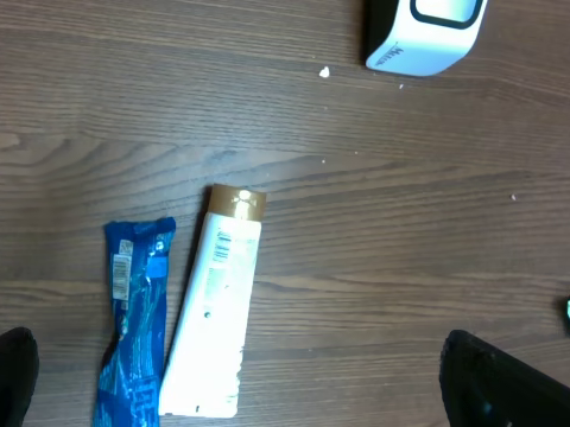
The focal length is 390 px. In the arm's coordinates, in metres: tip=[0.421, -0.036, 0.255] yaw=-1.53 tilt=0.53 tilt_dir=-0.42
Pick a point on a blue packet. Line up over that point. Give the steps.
Blue packet: pixel (139, 241)
Going straight down, the gripper lands at: (163, 258)
Error right in the picture ≈ -0.018 m
Error up in the picture ≈ 0.014 m
Picture right, in the arm's axes = (cos(yaw), sin(yaw)) = (cos(-1.53), sin(-1.53)) = (0.041, -0.999)
Picture up, in the arm's axes = (-sin(yaw), cos(yaw)) = (0.999, 0.041)
Move = error right × picture right + error up × picture up = -0.018 × (0.041, -0.999) + 0.014 × (0.999, 0.041) = (0.013, 0.019) m
Target = tip + move = (0.421, -0.036) + (0.013, 0.019) = (0.434, -0.017) m
Distance to move = √(0.013² + 0.019²) = 0.023 m
Lined up already (within 0.02 m)? 0.023 ≥ 0.02, so no
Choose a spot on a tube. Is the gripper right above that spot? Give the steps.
Tube: pixel (200, 386)
Going straight down, the gripper lands at: (163, 258)
Error right in the picture ≈ 0.035 m
Error up in the picture ≈ -0.117 m
Picture right, in the arm's axes = (cos(yaw), sin(yaw)) = (cos(-1.53), sin(-1.53)) = (0.041, -0.999)
Picture up, in the arm's axes = (-sin(yaw), cos(yaw)) = (0.999, 0.041)
Move = error right × picture right + error up × picture up = 0.035 × (0.041, -0.999) + (-0.117) × (0.999, 0.041) = (-0.115, -0.040) m
Target = tip + move = (0.421, -0.036) + (-0.115, -0.040) = (0.306, -0.076) m
Distance to move = √((-0.115)² + (-0.040)²) = 0.122 m
Lined up (within 0.02 m)? 0.122 ≥ 0.02, so no
